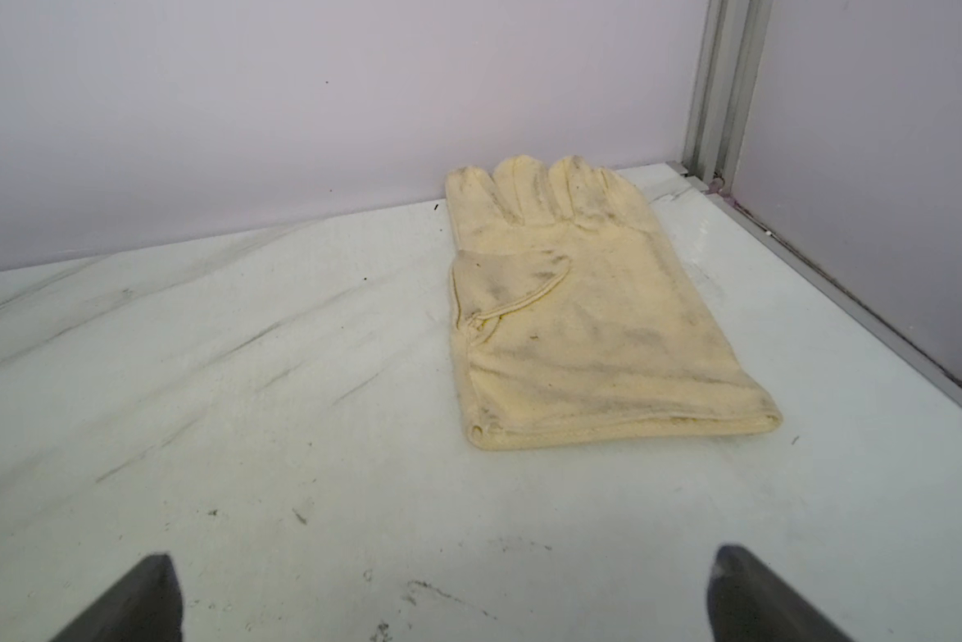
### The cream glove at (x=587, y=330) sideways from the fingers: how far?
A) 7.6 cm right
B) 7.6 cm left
A)

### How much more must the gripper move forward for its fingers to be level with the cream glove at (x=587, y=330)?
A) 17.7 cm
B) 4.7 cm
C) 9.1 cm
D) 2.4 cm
A)

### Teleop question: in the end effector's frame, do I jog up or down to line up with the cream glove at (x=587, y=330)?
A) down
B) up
A)

